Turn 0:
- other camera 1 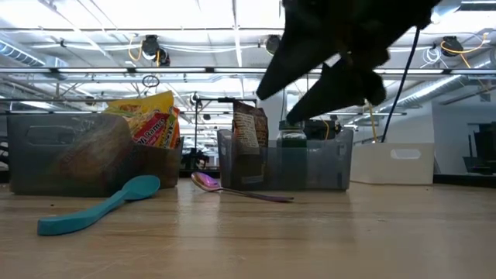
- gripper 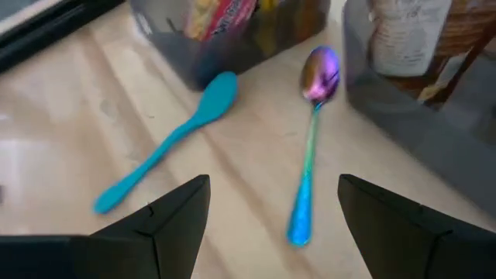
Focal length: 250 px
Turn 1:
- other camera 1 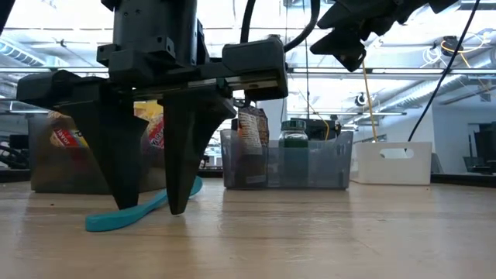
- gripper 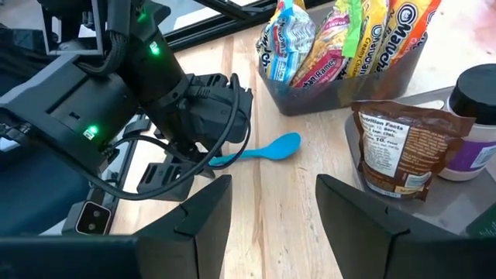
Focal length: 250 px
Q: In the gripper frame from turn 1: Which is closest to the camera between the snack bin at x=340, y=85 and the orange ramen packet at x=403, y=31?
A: orange ramen packet
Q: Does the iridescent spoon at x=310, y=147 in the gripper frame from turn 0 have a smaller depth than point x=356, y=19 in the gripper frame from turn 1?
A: Yes
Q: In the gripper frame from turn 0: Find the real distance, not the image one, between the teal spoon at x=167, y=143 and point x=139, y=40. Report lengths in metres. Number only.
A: 0.205
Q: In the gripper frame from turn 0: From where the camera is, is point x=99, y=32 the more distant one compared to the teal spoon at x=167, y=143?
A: Yes
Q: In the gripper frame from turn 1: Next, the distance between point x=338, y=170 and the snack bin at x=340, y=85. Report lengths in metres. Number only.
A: 0.108
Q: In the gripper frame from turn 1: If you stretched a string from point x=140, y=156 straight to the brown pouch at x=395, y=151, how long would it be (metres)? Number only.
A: 0.389
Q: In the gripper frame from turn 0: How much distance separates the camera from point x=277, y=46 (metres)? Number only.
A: 0.265
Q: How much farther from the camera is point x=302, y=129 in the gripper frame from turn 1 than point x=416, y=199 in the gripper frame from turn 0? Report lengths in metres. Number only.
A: 0.183
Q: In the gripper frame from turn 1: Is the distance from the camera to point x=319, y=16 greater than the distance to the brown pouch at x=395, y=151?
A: Yes
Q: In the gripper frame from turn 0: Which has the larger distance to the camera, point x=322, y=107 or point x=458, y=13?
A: point x=322, y=107
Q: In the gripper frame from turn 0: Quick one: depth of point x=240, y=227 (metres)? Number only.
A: 0.195
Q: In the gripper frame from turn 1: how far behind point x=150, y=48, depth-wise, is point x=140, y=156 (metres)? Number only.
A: 0.235
